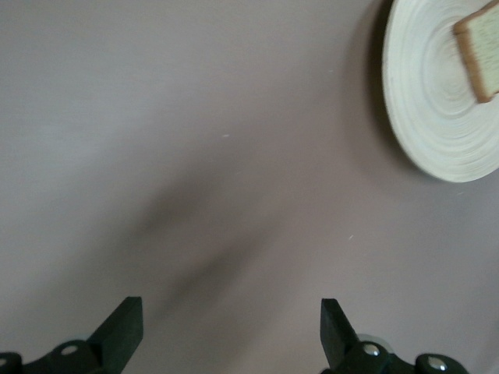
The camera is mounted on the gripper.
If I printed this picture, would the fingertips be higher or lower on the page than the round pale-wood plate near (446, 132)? lower
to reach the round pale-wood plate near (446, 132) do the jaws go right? yes
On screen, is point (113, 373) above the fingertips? no
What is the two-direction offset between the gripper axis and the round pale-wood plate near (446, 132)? right: 27.1cm and up: 11.9cm
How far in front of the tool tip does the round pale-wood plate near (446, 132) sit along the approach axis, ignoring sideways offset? about 24.9cm
